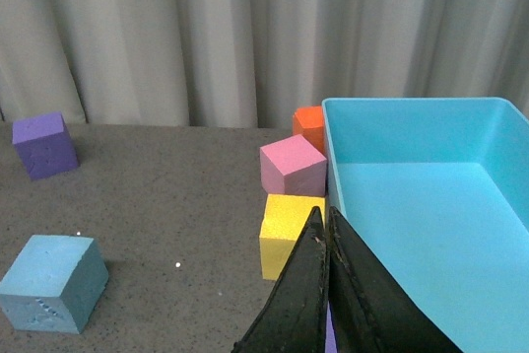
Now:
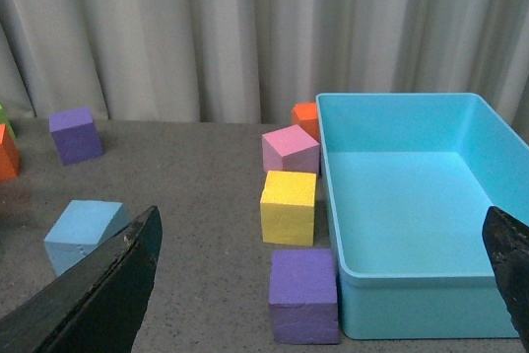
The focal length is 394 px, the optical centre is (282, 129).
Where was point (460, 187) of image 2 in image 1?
[487, 206]
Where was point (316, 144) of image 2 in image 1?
[323, 158]
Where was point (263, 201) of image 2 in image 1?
[263, 236]
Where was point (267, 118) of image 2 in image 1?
[265, 121]
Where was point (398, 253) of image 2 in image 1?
[423, 293]
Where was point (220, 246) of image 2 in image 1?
[212, 284]
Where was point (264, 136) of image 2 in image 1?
[262, 149]
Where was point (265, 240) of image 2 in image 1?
[265, 277]
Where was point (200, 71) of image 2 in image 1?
[188, 69]
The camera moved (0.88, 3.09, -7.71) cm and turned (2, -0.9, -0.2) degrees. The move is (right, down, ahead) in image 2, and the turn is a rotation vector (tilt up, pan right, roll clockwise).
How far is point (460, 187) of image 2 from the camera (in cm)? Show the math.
Same point in image 1: (487, 206)
Lens distortion: small
With the camera's turn undone = (487, 206) rotated by (-2, 0.9, 0.2) degrees = (496, 222)
Parallax in x = 496 − 460 = 36 px
Pixels from centre = 496 − 282 = 214 px
Depth = (focal length × move right − pixels from centre × move ahead) ÷ parallax = (394 × 0.88 − 214 × (-7.71)) ÷ 36 = (346.72 − (-1649.94)) ÷ 36 = 1996.66 ÷ 36 = 55.5 cm
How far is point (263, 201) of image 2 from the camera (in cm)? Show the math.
Same point in image 1: (263, 236)
Lens distortion: small
With the camera's turn undone = (263, 236) rotated by (-2, 0.9, 0.2) degrees = (269, 251)
Parallax in y = 251 − 201 = 50 px
Pixels from centre = 251 − 129 = 122 px
Depth = (focal length × move down − pixels from centre × move ahead) ÷ parallax = (394 × 3.09 − 122 × (-7.71)) ÷ 50 = (1217.46 − (-940.62)) ÷ 50 = 2158.08 ÷ 50 = 43.2 cm
